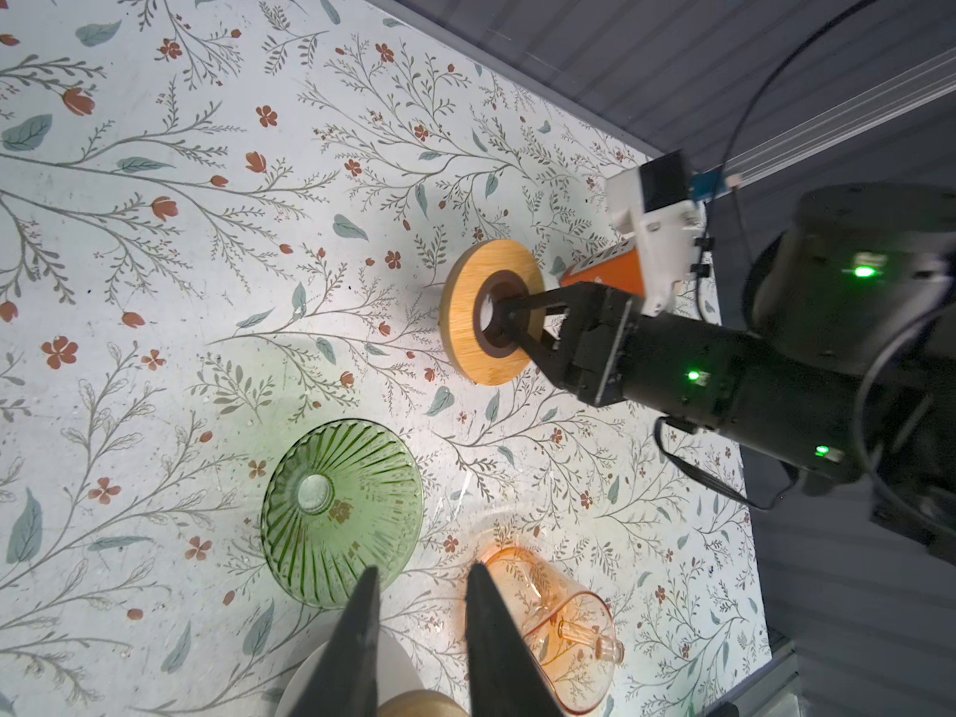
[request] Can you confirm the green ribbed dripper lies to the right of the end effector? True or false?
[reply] false
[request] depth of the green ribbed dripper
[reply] approx. 28.2 cm
